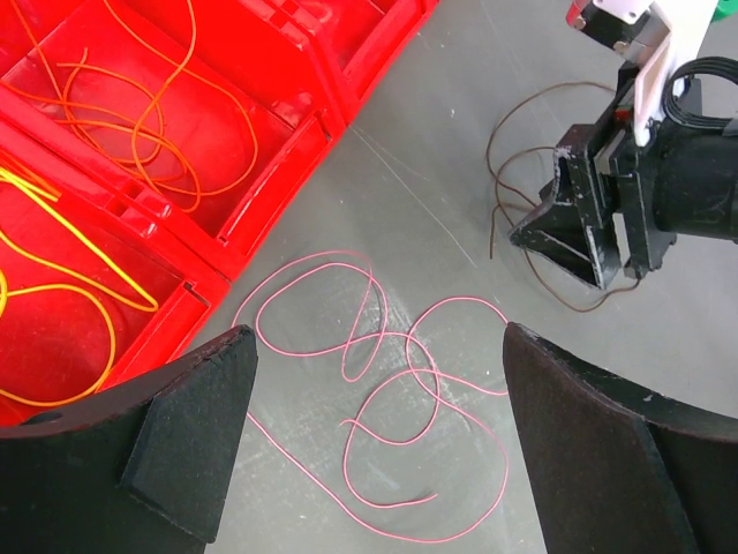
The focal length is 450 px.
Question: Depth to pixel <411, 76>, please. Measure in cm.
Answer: 33.8 centimeters

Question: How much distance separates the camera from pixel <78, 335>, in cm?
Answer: 24.8 centimeters

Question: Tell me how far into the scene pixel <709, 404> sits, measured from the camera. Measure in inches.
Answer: 15.7 inches

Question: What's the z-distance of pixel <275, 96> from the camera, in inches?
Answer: 10.9 inches

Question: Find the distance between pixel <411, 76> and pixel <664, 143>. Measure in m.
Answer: 0.189 meters

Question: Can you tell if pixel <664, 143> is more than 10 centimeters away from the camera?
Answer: yes

